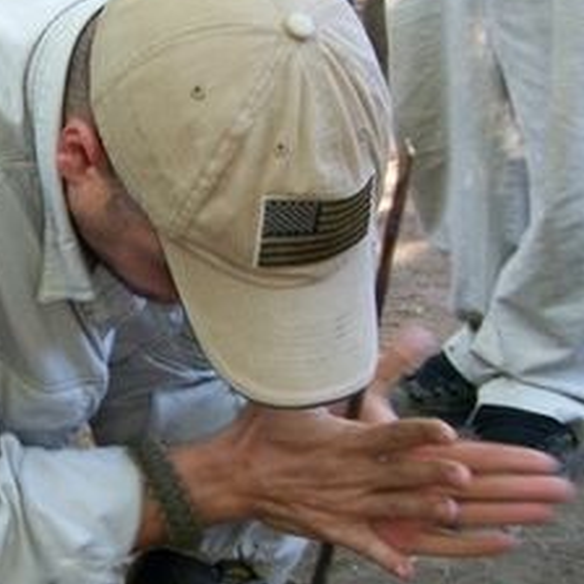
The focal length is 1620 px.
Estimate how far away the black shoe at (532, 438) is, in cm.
341.2
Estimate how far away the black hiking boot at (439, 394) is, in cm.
375.4
